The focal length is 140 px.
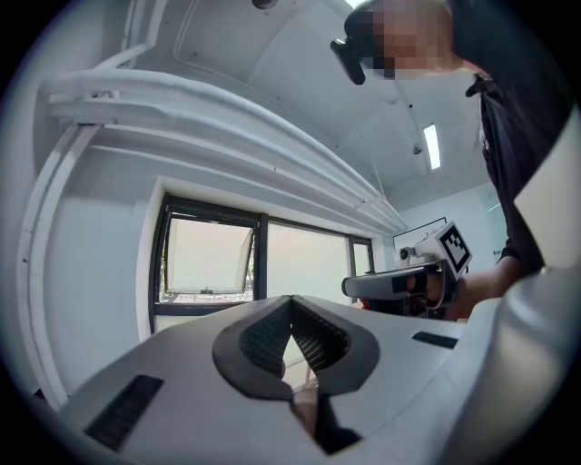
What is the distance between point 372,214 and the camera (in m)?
2.122

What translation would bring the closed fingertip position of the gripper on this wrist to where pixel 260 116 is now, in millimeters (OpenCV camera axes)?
(-172, -676, 500)

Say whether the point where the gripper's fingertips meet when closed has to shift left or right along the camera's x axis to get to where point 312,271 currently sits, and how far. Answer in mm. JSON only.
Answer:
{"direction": "right", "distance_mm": 300}

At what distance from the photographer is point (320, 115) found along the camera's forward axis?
1.699 m

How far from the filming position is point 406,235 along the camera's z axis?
217.8 cm

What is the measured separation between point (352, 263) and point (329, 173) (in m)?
1.789

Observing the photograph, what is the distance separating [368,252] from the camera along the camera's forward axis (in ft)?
9.552

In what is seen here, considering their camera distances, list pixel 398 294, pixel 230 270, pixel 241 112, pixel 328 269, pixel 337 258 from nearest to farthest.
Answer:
pixel 398 294 < pixel 241 112 < pixel 230 270 < pixel 328 269 < pixel 337 258

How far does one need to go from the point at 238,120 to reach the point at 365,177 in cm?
291.6

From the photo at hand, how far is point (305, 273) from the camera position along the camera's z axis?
173.0 cm

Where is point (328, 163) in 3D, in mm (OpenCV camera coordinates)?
(295, -521, 982)

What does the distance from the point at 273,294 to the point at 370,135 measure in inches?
117.41

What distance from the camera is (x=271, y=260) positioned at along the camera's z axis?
1488 mm

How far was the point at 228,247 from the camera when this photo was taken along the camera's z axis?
1.376 m

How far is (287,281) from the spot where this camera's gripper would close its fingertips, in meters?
1.535

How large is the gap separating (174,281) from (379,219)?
10.532 feet

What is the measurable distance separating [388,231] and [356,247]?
52.55 inches

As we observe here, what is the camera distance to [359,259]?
2595 millimetres

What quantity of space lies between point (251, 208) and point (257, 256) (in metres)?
0.473

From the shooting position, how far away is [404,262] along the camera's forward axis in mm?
192

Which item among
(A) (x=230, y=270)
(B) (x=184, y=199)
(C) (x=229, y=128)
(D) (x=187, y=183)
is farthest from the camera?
(A) (x=230, y=270)

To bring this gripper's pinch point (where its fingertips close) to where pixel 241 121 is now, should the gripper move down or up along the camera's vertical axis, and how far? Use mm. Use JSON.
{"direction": "up", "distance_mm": 669}

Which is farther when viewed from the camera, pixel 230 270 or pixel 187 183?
pixel 230 270

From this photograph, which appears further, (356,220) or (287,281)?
(356,220)

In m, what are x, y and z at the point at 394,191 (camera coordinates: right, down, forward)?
(3.161, -1.203, 3.485)

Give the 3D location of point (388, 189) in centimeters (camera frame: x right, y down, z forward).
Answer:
(308.5, -129.6, 364.4)

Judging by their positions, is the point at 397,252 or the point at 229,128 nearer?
the point at 229,128
